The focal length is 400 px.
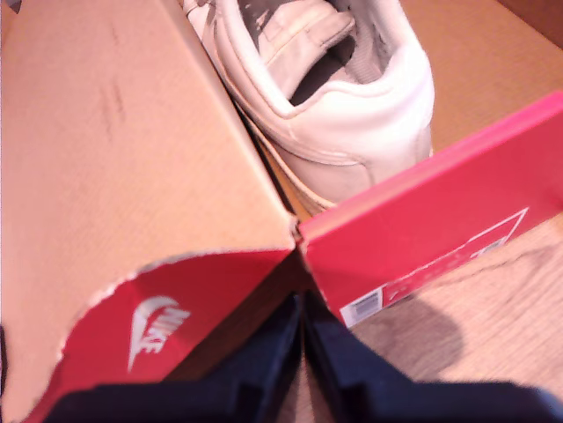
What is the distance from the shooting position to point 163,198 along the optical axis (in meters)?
0.134

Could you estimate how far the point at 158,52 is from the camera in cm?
15.2

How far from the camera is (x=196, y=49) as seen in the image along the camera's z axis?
0.142m

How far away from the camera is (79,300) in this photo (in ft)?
0.516

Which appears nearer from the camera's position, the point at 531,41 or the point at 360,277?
the point at 360,277

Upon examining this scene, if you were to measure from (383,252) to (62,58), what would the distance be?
19.5cm

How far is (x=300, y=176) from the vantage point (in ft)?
0.593

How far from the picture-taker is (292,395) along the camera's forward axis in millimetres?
109

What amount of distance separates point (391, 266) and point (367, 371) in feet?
0.240

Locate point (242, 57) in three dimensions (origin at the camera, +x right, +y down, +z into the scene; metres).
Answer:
(-0.020, -0.066, 0.163)

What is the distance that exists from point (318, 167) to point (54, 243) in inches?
4.81

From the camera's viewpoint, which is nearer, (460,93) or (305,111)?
(305,111)

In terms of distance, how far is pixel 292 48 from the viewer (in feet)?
0.689

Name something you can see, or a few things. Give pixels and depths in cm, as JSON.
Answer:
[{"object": "red wall", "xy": [431, 229], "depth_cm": 13.6}]

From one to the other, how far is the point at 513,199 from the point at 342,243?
80mm

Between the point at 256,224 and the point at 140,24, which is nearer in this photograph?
the point at 256,224

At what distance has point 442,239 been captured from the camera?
15.1 centimetres

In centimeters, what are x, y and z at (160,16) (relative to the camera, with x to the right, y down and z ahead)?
(-5.1, -7.9, 15.5)
